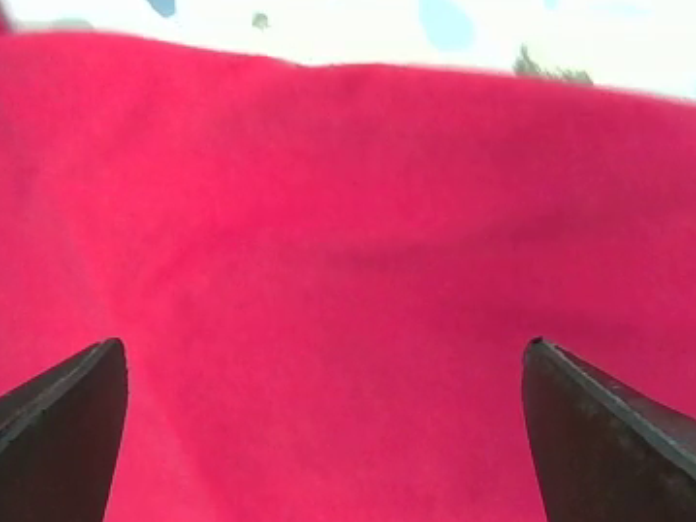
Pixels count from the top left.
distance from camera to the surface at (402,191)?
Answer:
22.3 centimetres
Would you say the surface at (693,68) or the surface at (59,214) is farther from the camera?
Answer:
The surface at (59,214)
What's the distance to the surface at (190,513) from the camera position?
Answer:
27.1 centimetres
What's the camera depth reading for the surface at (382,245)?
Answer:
22.6 centimetres
